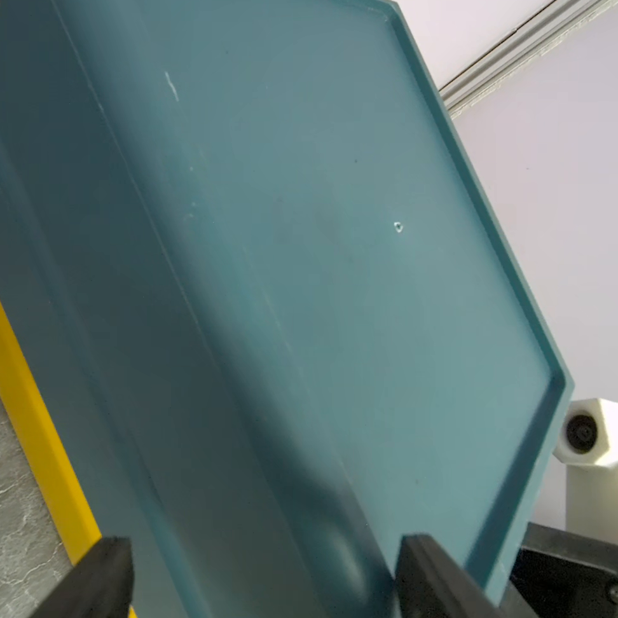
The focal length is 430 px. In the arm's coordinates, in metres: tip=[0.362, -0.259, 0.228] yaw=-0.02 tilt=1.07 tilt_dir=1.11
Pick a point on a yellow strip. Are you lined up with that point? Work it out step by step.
Yellow strip: pixel (72, 526)
Spot straight below the gripper: (258, 557)
Error right in the picture ≈ 0.013 m, ignoring height (the point only appears left of the landing spot because of the viewpoint)
Error up in the picture ≈ 0.009 m
Picture right, in the arm's axes = (cos(yaw), sin(yaw)) = (cos(-0.02), sin(-0.02)) = (1.000, -0.020)
Picture up, in the arm's axes = (-sin(yaw), cos(yaw)) = (0.020, 1.000)
Move = error right * picture right + error up * picture up = 0.013 * (1.000, -0.020) + 0.009 * (0.020, 1.000) = (0.013, 0.009) m
New position = tip + move = (0.362, -0.259) + (0.013, 0.009) = (0.375, -0.250) m
Distance to move = sqrt(0.013^2 + 0.009^2) = 0.016 m
Lined up (within 0.02 m)? 0.016 < 0.02, so yes
